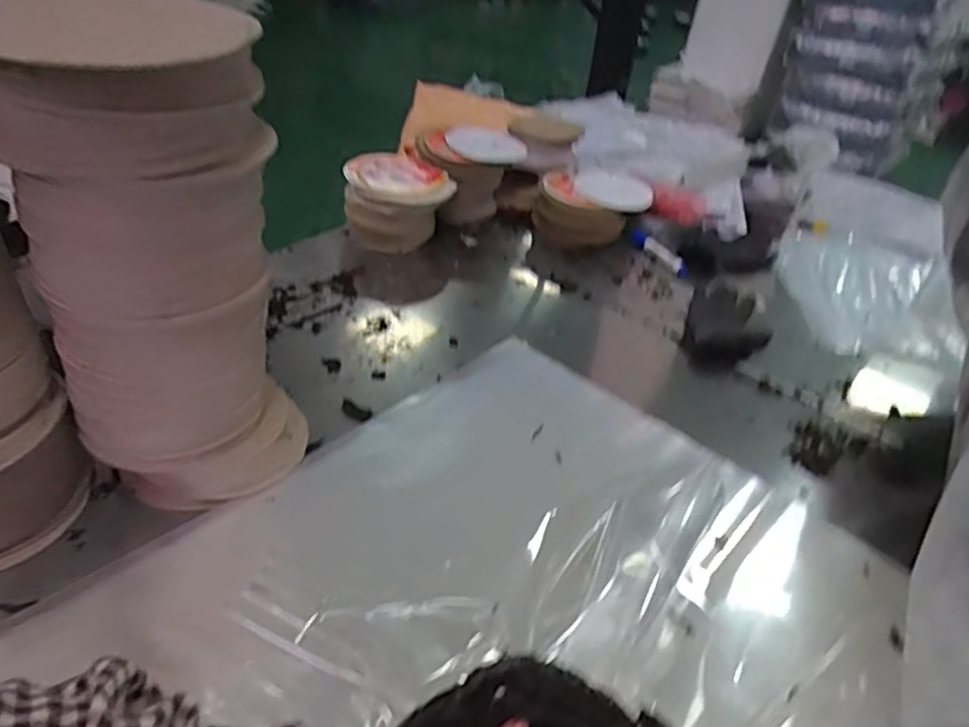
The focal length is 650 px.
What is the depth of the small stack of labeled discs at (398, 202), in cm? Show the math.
Endpoints: (343, 191), (456, 191)
Real size ~ 18.0 cm
Size in the image = 456 - 343 = 113 px
Distance = focal length * real size / size in the image = 650 * 18.0 / 113 = 103.5 cm
